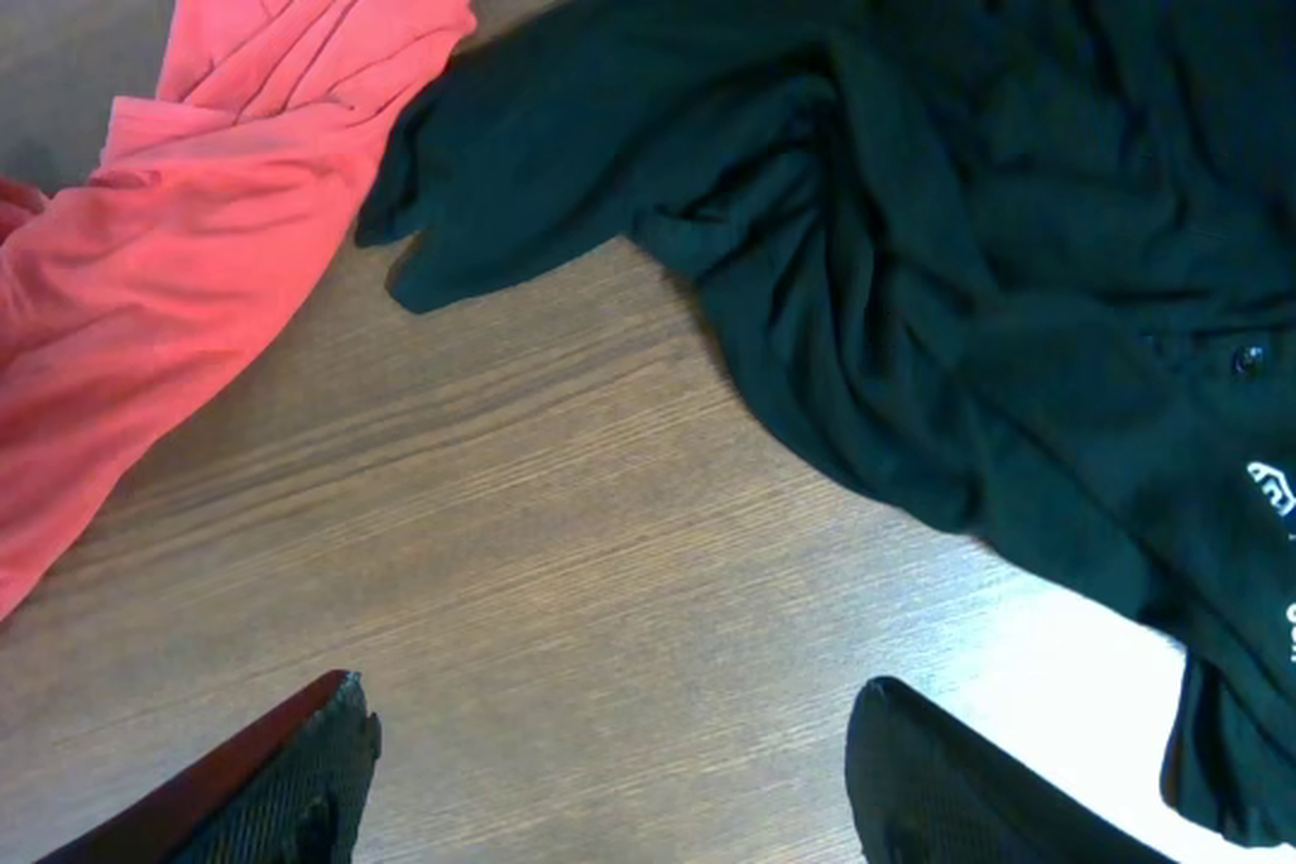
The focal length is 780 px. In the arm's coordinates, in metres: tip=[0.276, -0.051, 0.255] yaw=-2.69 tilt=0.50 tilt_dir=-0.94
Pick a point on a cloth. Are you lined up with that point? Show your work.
Cloth: at (68, 322)
Spot straight below the gripper: (665, 545)
Error right in the picture ≈ -0.263 m
Error up in the picture ≈ 0.097 m
Picture right, in the arm's axes = (cos(yaw), sin(yaw)) = (cos(-2.69), sin(-2.69)) = (-0.900, -0.436)
Picture up, in the arm's axes = (-sin(yaw), cos(yaw)) = (0.436, -0.900)
Move = error right × picture right + error up × picture up = -0.263 × (-0.900, -0.436) + 0.097 × (0.436, -0.900) = (0.279, 0.027) m
Goal = tip + move = (0.276, -0.051) + (0.279, 0.027) = (0.555, -0.024) m
Distance to move = √(0.279² + 0.027²) = 0.280 m
Lined up (within 0.02 m)? 0.280 ≥ 0.02, so no
